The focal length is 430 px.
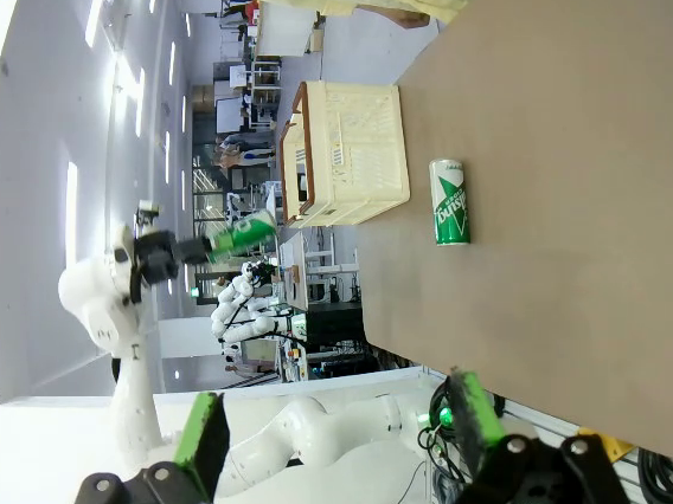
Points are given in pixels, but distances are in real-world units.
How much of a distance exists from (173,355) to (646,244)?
4.954 metres

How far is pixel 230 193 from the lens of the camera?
536.2 centimetres

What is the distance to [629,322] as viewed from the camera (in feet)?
1.142

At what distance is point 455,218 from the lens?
623mm

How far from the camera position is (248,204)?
212.57 inches

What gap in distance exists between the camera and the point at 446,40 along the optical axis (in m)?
0.648

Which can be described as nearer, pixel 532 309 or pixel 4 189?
pixel 532 309

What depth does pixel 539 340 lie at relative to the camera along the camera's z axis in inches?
19.18

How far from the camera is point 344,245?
4.714 m

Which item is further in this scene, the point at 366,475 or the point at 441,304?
the point at 366,475

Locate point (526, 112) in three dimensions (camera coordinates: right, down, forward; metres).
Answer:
(0.239, -0.178, 0.483)

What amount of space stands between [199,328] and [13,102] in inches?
129.68

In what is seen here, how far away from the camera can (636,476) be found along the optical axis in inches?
16.46

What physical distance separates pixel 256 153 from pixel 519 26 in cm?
522.1

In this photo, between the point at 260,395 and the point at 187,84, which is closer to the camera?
the point at 260,395

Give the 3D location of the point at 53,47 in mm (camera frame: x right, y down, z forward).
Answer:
(-2147, -1584, 2475)

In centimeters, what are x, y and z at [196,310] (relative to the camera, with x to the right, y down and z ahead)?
(-171.8, 70.5, 499.1)

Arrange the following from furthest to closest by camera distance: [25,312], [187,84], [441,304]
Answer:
[187,84] → [25,312] → [441,304]

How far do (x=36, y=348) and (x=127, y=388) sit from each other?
2283 mm

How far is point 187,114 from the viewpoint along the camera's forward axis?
525.2cm

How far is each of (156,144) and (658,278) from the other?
533.3cm

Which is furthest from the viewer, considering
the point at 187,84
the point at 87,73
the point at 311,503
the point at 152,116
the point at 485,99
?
the point at 187,84

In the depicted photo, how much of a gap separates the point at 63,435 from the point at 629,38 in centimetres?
229.0
